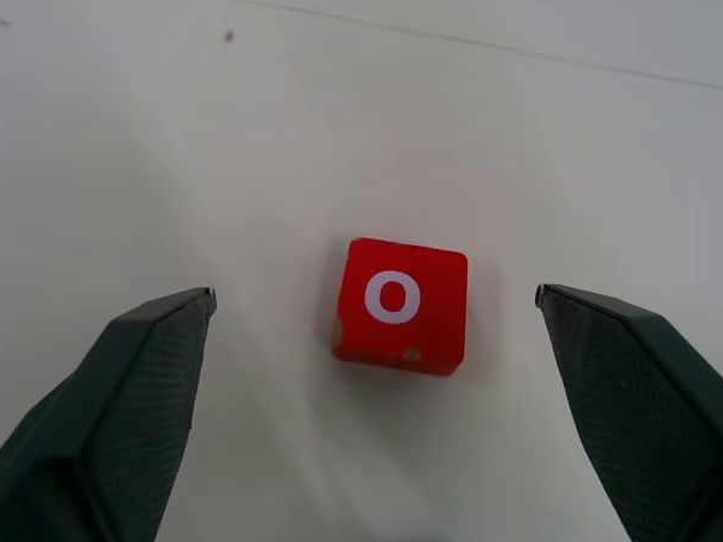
Using depth, how far is the surface at [280, 346] from the surface at [192, 247]? [mm]
=> It comes to 37 millimetres.
When you look at this picture and think about how far things are from the camera, which would you say is nearer, the surface at [192, 247] or the surface at [205, 311]?
=> That's the surface at [205, 311].
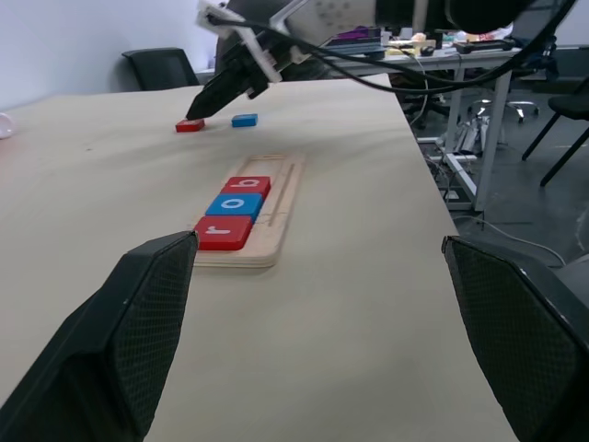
Using depth, how far is the surface at [202, 119] from the surface at [86, 344]? [mm]
=> It comes to 392 millimetres.
When you look at this picture and think about how far things are from the camera, which would you say is nearer, the surface at [190, 394] or the surface at [139, 311]?
=> That's the surface at [139, 311].
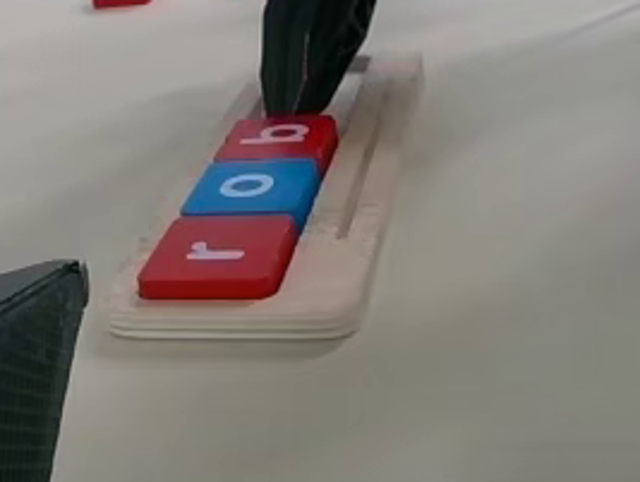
Using depth, how far is the surface at [406, 200] from the surface at [375, 332]? [mm]
=> It comes to 59 millimetres.
When you look at this picture and think about how far things are from the camera, which would you say is nearer, the surface at [279, 324] or the surface at [331, 58]?
=> That's the surface at [279, 324].
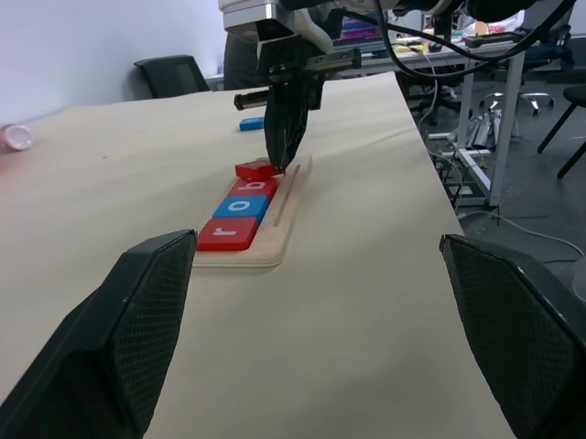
Using depth, how far is the surface at [276, 176] from the surface at [497, 268]? [mm]
=> It comes to 207 millimetres.
When you look at this picture and think about how far things are from the camera, which would you say is nearer, the surface at [276, 176] or the surface at [497, 268]?
=> That's the surface at [497, 268].
